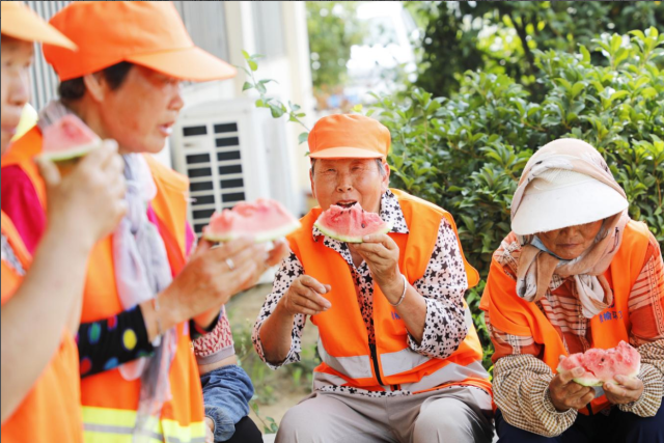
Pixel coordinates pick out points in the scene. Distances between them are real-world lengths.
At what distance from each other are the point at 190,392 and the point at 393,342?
3.58ft

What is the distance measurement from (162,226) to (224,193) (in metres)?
4.63

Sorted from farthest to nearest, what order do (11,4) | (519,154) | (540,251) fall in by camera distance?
(519,154), (540,251), (11,4)

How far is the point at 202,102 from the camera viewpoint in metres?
7.34

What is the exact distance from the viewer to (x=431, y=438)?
2930 millimetres

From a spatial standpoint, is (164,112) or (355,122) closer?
(164,112)

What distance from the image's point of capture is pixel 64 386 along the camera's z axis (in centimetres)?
187

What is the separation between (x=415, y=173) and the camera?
13.9 ft

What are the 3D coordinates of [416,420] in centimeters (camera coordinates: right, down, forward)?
(33, 78, 302)

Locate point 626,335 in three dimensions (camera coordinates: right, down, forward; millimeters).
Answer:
(1155, 448, 3025)

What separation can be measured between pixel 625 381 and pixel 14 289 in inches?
79.2

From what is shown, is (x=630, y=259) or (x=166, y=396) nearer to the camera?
(x=166, y=396)

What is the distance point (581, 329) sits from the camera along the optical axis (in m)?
3.04

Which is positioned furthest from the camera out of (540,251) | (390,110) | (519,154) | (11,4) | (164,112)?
(390,110)

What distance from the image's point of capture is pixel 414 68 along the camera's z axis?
7859mm

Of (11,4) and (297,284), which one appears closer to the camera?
(11,4)

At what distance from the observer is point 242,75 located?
27.7ft

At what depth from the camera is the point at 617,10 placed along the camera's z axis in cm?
616

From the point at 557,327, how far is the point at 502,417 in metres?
0.42

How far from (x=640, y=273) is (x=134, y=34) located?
2.07 metres

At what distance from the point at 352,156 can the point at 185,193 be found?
3.14ft

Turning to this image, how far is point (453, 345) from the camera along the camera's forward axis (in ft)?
10.2

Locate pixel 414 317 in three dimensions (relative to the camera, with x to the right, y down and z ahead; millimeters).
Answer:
(323, 378, 3014)
